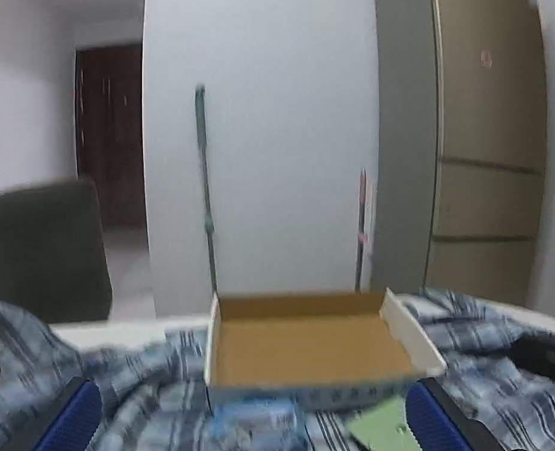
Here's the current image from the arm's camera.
Question: In the actual world, point (450, 299) is how far from point (549, 430) in inches? Reply in plain English.
Answer: Measured in 3D, the distance from point (450, 299) to point (549, 430) is 12.8in.

Question: What's the z-distance of point (549, 430) from the camera in inches? Reply in plain English.
Answer: From the lens, point (549, 430) is about 10.6in away.

Question: Camera distance of point (394, 391) in inches? Reply in plain English.
Answer: Measured from the camera, point (394, 391) is 13.0in away.

Question: Is point (450, 299) less than 30in away from where the picture was taken?
Answer: yes

Question: What depth would a depth sensor at the camera report for point (196, 412) in inches? Reply in plain English.
Answer: The depth of point (196, 412) is 12.7in.

